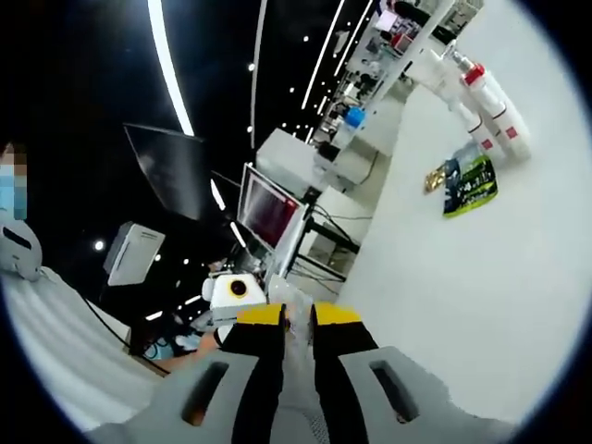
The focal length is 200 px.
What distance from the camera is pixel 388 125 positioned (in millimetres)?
2296

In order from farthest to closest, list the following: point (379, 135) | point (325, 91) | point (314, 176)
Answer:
point (325, 91), point (314, 176), point (379, 135)

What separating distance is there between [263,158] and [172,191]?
408.3 centimetres

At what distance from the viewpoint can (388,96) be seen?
6.956 ft

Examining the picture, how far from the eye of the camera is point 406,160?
1.693 feet

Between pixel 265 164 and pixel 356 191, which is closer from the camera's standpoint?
pixel 356 191

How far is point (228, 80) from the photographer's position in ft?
7.548

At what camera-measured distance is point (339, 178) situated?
166.09 inches

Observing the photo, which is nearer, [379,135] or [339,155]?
[379,135]

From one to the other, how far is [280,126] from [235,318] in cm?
540.1

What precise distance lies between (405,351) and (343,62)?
6.259 m

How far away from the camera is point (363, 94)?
4.373 m

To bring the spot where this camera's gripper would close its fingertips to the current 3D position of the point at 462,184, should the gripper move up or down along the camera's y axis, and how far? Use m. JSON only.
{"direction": "up", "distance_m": 0.111}

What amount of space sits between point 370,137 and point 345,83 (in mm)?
3304

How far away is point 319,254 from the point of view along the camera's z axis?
2.595 metres

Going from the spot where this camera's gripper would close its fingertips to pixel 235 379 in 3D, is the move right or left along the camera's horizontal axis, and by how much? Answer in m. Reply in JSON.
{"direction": "left", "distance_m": 0.031}

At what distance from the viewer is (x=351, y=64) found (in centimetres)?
398.3

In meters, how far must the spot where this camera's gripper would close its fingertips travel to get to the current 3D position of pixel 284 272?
0.329

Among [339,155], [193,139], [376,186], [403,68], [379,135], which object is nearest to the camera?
[193,139]

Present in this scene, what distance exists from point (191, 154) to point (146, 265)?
2.769 m

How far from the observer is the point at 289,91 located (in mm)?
4092

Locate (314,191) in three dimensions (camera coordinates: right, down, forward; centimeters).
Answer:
(37.8, -63.9, 455.1)

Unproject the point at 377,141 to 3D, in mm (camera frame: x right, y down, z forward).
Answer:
(1209, -1169, 2622)

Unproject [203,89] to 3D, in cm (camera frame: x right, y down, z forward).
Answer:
(-130.3, -177.3, 202.0)

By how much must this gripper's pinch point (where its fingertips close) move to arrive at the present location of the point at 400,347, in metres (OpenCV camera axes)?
(0.130, 0.122, 0.069)

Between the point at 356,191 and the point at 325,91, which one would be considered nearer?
the point at 356,191

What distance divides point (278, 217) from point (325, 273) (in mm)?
1167
